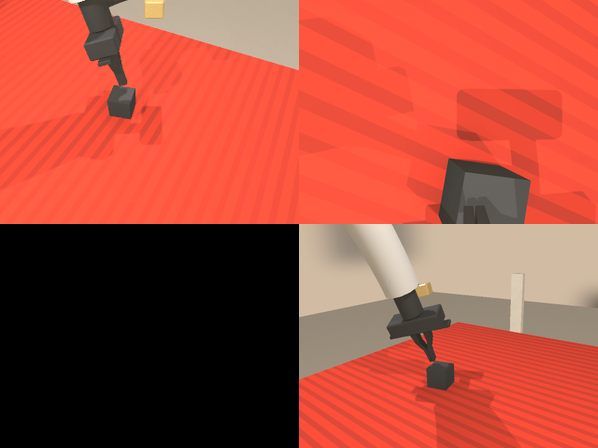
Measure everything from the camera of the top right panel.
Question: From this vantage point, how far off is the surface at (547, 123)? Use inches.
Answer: 7.1 in

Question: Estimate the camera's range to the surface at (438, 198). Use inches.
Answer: 6.4 in

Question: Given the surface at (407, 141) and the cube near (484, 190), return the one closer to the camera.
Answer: the cube near (484, 190)

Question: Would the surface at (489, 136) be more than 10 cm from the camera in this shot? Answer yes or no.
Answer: yes

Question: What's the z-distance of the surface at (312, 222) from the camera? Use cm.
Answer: 14.4 cm

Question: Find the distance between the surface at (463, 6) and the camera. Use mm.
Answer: 166 mm

